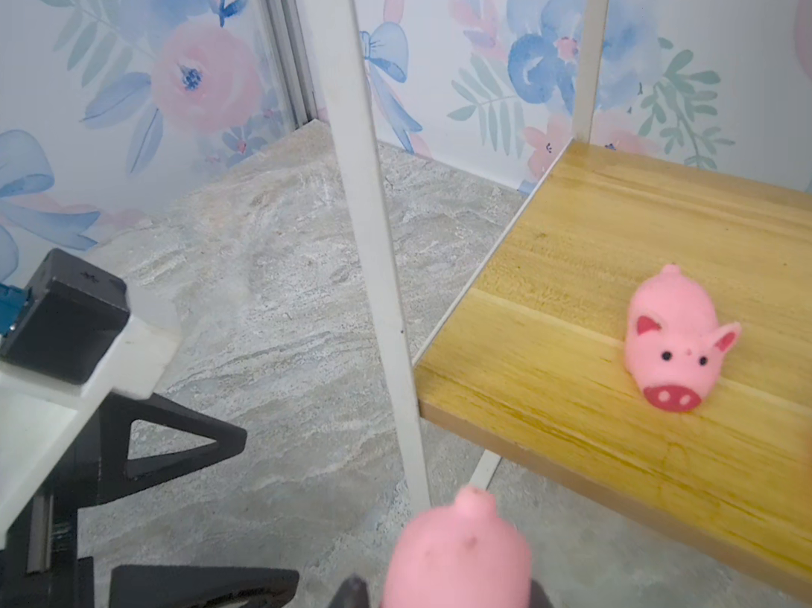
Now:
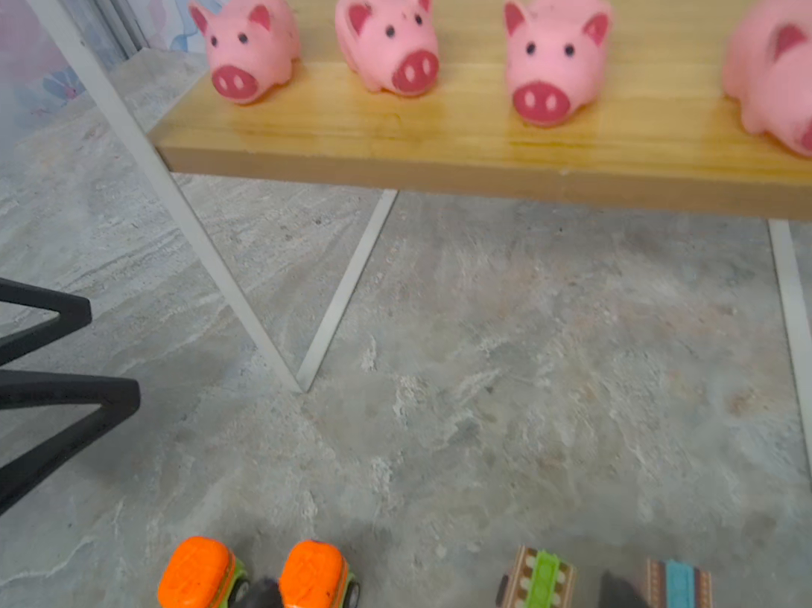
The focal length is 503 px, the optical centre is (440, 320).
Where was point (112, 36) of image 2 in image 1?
[289, 101]
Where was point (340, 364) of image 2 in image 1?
hidden
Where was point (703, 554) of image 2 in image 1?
out of view
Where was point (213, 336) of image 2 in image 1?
[353, 471]
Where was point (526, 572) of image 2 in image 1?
out of view
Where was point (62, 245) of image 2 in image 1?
[221, 319]
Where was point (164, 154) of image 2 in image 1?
[423, 408]
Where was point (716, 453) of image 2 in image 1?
out of view
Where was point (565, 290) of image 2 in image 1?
hidden
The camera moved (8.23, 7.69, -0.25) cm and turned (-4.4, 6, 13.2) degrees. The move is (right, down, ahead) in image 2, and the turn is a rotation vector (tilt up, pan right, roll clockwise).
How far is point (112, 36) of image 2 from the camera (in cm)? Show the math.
Same point in image 1: (289, 101)
Lens distortion: small, but non-square pixels can throw off triangulation
Estimated depth ≈ 68.0 cm
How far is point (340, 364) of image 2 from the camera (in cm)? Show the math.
Same point in image 1: hidden, so can't triangulate
Estimated depth ≈ 32.1 cm
